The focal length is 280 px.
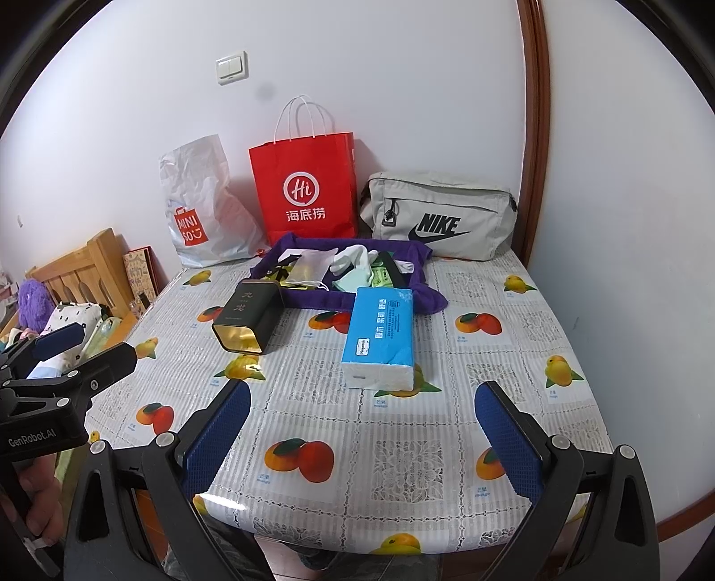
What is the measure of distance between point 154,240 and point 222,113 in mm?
525

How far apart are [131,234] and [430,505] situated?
1.186 m

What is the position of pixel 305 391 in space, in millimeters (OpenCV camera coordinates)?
(-77, 117, 352)

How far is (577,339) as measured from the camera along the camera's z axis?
50.9 centimetres

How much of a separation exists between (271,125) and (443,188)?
46.7cm

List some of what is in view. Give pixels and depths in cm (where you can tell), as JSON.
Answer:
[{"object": "pale green cloth", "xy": [352, 281]}, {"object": "white sock", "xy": [352, 259], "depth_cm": 52.1}]

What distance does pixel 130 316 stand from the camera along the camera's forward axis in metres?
0.785

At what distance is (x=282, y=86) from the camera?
51.4cm

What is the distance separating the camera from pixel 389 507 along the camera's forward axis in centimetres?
22.8

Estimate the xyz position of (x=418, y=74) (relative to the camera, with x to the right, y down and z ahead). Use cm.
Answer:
(13.8, -56.8, 49.5)

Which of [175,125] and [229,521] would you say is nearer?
[229,521]

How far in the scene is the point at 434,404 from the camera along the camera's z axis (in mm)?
327

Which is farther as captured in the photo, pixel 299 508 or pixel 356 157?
pixel 356 157

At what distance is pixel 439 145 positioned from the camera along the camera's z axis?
0.612 meters

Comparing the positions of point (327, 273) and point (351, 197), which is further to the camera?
point (351, 197)

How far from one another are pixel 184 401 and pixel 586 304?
31.70 inches

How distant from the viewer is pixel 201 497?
225 millimetres

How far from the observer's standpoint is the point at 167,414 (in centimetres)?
31.2
